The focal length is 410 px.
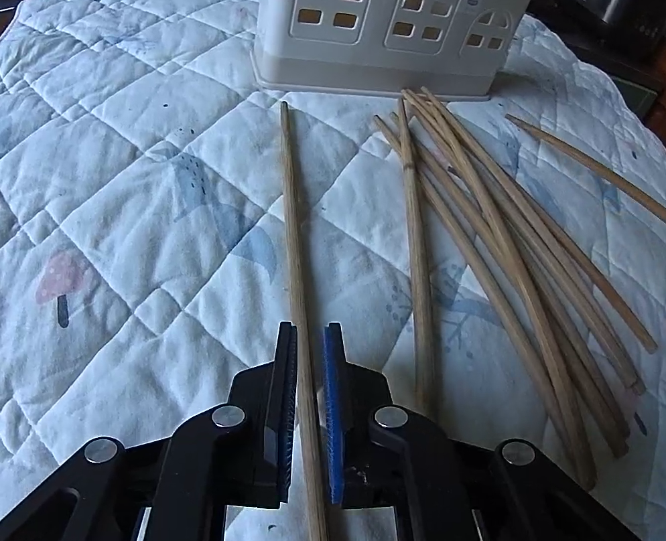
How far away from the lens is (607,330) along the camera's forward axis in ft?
0.59

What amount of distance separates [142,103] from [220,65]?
67mm

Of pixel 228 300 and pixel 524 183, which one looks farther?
pixel 524 183

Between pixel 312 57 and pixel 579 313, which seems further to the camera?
pixel 312 57

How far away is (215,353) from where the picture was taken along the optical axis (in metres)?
0.15

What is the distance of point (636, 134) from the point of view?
1.168 feet

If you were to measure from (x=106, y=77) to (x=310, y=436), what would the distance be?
255mm

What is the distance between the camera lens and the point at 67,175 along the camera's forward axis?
0.18 meters

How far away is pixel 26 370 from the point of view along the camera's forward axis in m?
0.12

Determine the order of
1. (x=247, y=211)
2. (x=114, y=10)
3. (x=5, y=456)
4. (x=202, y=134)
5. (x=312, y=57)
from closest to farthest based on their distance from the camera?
(x=5, y=456)
(x=247, y=211)
(x=202, y=134)
(x=312, y=57)
(x=114, y=10)

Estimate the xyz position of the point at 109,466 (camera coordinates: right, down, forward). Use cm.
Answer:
(-3.8, 3.5, 5.8)

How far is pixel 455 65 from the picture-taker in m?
0.26

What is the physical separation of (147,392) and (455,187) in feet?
0.59

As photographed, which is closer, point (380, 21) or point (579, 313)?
point (579, 313)

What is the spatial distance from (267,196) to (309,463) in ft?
0.40

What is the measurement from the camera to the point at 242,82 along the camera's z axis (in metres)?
0.24

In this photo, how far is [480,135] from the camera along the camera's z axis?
265 mm

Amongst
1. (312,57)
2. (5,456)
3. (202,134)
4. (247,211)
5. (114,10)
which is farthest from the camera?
(114,10)

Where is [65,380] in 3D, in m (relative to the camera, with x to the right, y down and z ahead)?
(-0.096, 0.043, 0.125)

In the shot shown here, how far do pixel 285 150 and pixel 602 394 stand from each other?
0.20 metres

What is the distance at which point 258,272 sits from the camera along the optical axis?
0.17m

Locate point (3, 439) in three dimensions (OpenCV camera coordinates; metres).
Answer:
(-0.117, 0.066, 0.105)

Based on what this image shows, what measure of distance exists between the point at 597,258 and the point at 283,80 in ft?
0.76
